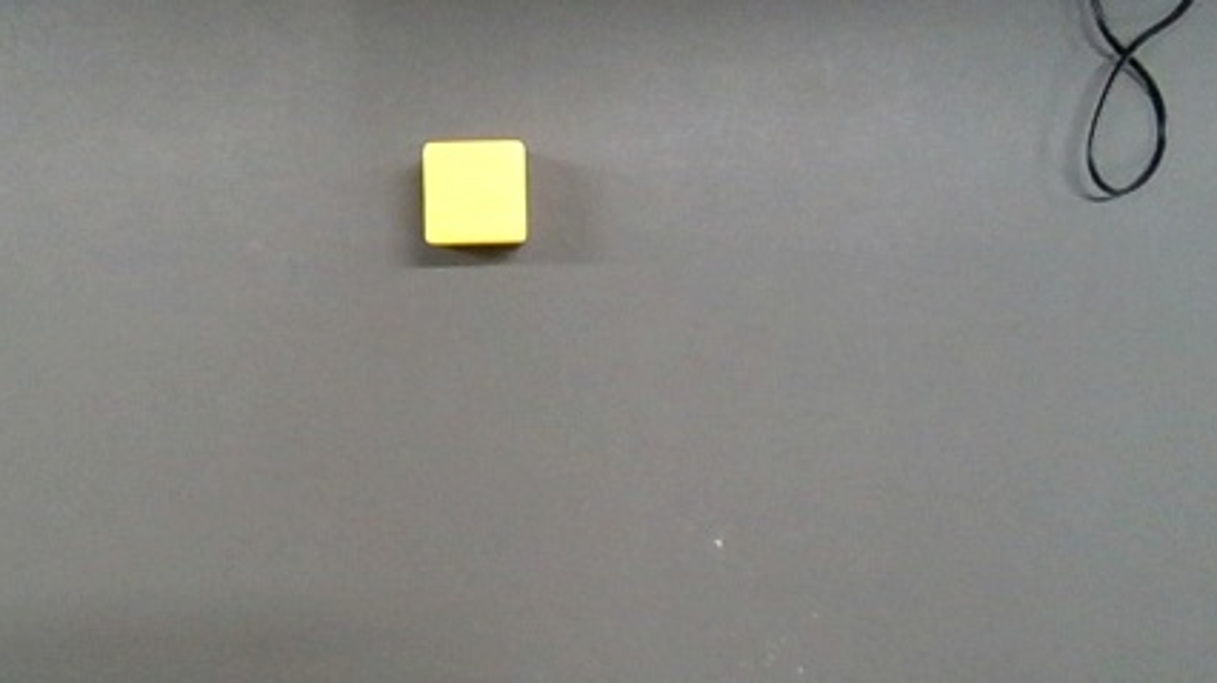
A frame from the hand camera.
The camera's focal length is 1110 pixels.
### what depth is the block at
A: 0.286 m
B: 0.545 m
B

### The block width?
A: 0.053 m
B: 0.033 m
A

